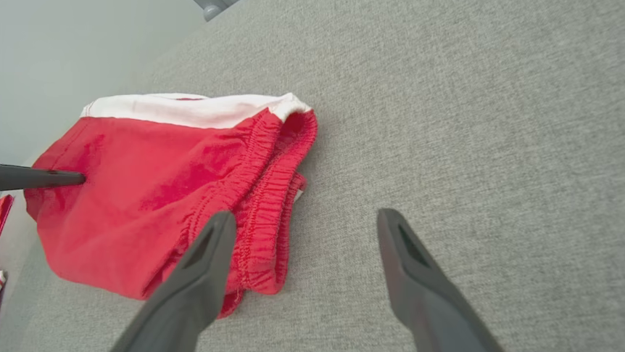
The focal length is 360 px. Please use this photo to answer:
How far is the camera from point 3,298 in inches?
15.42

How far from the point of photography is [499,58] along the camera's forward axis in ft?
0.58

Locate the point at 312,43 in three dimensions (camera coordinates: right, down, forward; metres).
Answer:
(0.000, -0.092, 0.254)

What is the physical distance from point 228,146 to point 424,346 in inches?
6.69

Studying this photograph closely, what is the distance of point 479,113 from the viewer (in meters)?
0.17

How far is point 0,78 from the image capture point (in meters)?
0.79

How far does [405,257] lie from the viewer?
0.09 m

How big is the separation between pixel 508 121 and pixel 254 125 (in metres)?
0.13

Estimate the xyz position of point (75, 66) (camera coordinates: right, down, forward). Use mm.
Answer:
(-534, -248, 778)

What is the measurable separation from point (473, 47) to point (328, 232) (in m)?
0.12

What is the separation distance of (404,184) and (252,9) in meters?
0.24

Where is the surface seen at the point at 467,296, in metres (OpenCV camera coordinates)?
(0.062, 0.049, 0.145)

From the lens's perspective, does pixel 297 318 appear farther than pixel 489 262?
Yes

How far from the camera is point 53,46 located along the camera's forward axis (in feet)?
2.38

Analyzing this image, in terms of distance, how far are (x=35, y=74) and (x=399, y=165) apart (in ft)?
3.10

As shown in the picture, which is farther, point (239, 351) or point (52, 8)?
point (52, 8)

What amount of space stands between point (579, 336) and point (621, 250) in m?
0.03

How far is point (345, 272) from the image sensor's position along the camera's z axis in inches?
6.90

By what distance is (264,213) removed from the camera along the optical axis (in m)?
0.19

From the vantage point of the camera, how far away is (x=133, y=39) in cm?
72.9

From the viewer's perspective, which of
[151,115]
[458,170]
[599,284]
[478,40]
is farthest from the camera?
[151,115]

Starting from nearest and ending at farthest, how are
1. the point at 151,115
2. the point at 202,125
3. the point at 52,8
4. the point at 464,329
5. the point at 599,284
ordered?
the point at 464,329 < the point at 599,284 < the point at 202,125 < the point at 151,115 < the point at 52,8

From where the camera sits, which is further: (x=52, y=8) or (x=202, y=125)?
(x=52, y=8)
